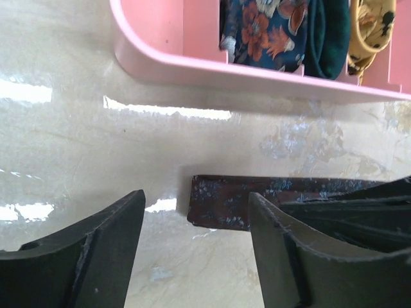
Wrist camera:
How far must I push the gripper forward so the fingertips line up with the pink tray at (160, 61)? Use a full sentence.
In the pointing direction, the distance still to close between the jaws and the pink tray at (160, 61) is 0.035m.
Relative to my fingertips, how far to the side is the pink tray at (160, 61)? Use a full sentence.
With respect to the gripper tips, the lateral displacement of the pink tray at (160, 61) is 0.015m left.
